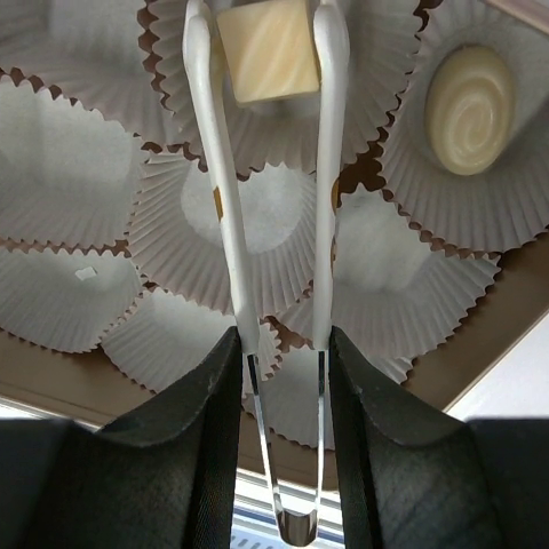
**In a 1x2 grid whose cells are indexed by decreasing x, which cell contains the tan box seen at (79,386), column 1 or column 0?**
Column 1.

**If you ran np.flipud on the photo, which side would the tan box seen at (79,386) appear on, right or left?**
Left.

